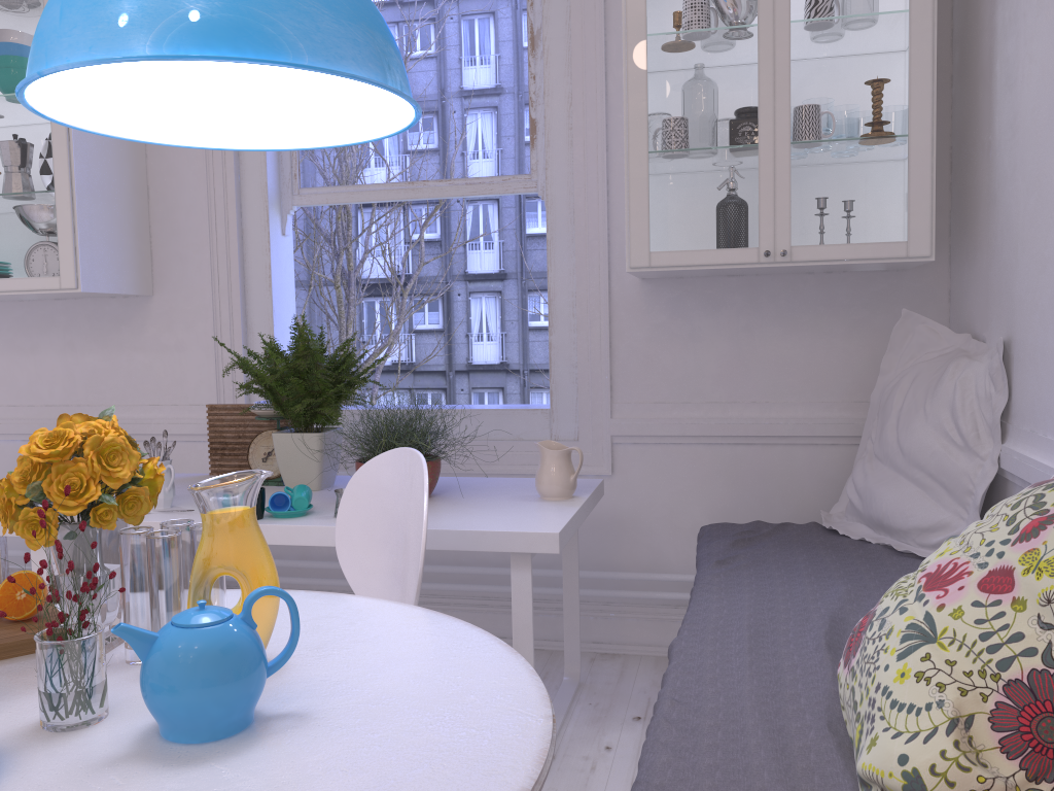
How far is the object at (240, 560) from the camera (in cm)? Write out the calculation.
Endpoints: (265, 470), (265, 647)
Physical span: about 23.9 cm
Span in the image = 647 - 470 = 177 px
Focal length: about 910 px
Depth = focal length * physical span / span in the image = 910 * 23.9 / 177 = 122.9 cm
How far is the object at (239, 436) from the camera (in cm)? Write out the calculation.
Endpoints: (207, 425), (287, 425)
Physical span: about 26.4 cm
Span in the image = 287 - 207 = 80 px
Depth = focal length * physical span / span in the image = 910 * 26.4 / 80 = 300.3 cm
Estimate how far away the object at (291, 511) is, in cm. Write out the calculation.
Endpoints: (265, 513), (312, 510)
Physical span: about 12.0 cm
Span in the image = sqrt((312 - 265)^2 + (513 - 510)^2) = 47 px
Depth = focal length * physical span / span in the image = 910 * 12.0 / 47 = 232.3 cm
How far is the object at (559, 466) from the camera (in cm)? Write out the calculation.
Endpoints: (554, 440), (554, 500)
Physical span: about 16.3 cm
Span in the image = 500 - 440 = 60 px
Depth = focal length * physical span / span in the image = 910 * 16.3 / 60 = 247.2 cm
